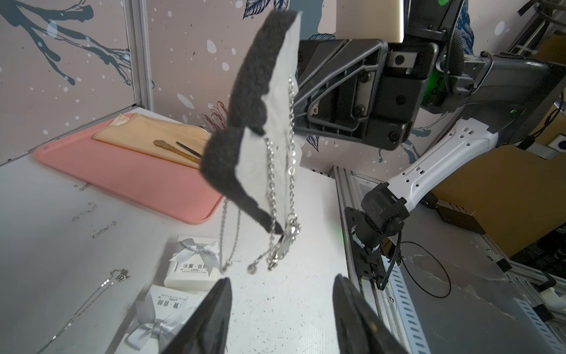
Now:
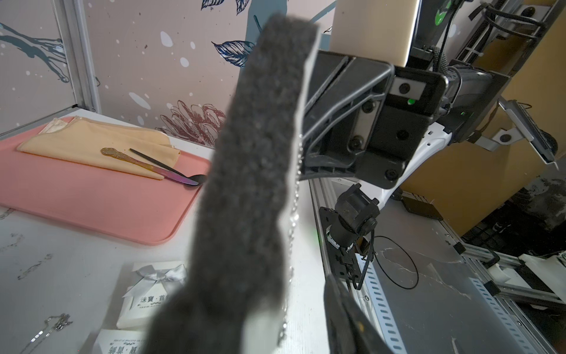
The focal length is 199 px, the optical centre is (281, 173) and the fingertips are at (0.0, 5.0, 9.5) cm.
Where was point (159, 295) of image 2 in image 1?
[197, 264]
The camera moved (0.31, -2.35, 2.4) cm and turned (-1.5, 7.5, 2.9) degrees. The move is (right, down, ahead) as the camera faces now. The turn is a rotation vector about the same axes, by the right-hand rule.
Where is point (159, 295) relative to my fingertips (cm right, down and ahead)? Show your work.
Same point in image 1: (197, 264)
Lens distortion: small, but non-square pixels can throw off triangulation
Depth ≈ 27.1 cm
Right of the camera ≈ -16.8 cm
Down from the camera ≈ 15.6 cm
From the fingertips = (right, down, depth) - fingertips = (-16.8, 15.6, 27.1) - (0.0, 5.0, 9.5) = (-16.8, 10.6, 17.6) cm
Between the fingers? no
